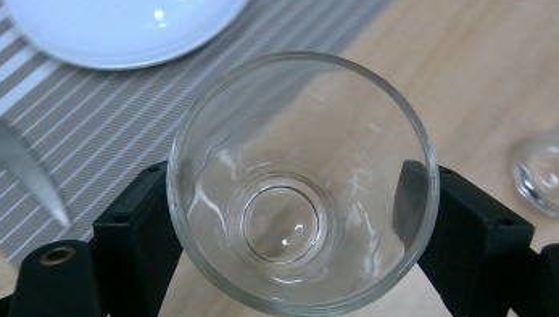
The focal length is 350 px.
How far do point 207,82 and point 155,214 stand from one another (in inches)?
7.39

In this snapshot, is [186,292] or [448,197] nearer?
[448,197]

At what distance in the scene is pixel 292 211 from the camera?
0.183 metres

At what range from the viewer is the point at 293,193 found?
7.14 inches

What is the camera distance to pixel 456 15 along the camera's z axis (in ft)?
0.902

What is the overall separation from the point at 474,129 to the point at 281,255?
0.163 meters

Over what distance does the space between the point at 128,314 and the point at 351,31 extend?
0.251m

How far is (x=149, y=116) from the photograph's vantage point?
245 mm

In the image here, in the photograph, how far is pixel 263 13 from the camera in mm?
273

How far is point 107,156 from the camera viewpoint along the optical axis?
0.772ft

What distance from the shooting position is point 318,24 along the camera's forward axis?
0.270 m

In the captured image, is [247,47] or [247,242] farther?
[247,47]

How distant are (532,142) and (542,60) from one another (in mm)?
67

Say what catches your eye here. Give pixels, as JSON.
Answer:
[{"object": "clear glass", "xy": [302, 184]}]

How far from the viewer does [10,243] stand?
0.217 m

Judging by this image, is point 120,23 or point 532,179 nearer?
point 532,179

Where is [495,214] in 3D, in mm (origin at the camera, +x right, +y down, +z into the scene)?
(45, 12, 75)

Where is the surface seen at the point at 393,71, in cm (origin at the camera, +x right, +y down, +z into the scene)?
(8.2, -6.3, 25.9)
